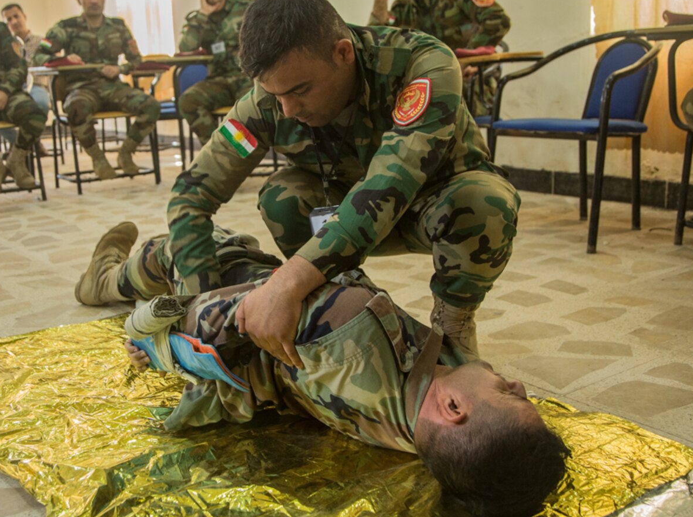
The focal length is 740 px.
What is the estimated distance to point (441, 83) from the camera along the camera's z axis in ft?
4.54

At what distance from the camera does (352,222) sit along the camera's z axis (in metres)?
1.23

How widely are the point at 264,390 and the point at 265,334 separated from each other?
0.20 m

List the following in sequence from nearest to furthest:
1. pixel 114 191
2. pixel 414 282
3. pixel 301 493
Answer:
pixel 301 493
pixel 414 282
pixel 114 191

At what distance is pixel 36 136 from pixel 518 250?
130 inches

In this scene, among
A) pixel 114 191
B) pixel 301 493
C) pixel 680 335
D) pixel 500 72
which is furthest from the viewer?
pixel 114 191

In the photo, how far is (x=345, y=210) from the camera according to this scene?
1.26 meters

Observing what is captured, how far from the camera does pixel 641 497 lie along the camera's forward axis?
120 cm

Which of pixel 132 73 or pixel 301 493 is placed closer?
pixel 301 493

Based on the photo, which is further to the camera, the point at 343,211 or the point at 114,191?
the point at 114,191

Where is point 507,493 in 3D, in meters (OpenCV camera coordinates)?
(0.22, 0.33, 1.05)

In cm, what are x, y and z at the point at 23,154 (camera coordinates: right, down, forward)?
(-210, -68, 469)

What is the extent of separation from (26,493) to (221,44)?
382cm

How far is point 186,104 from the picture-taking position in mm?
4569

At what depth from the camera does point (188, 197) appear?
1524 mm

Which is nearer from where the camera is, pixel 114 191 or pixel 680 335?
pixel 680 335

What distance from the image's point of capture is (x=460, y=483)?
42.1 inches

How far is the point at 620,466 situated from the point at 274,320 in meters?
0.64

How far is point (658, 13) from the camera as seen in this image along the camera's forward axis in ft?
10.8

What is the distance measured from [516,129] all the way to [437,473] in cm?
219

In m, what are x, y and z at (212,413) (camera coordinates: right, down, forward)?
(-0.25, 0.29, 1.39)

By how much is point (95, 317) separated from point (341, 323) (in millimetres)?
1251

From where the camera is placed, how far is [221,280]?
1545 millimetres
